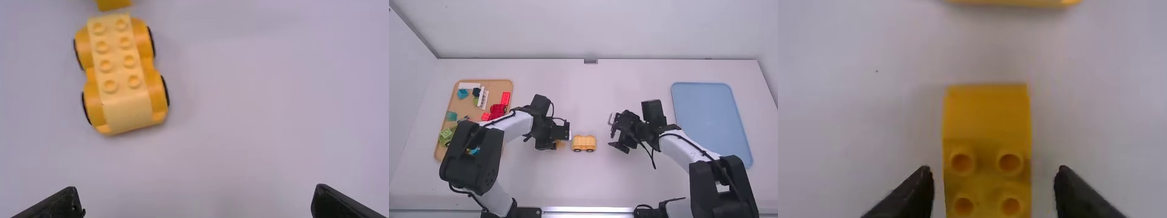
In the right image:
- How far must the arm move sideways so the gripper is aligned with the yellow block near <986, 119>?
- Left by 2mm
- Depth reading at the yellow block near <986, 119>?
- 85mm
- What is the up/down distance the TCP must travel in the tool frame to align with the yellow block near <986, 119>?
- Up by 26mm
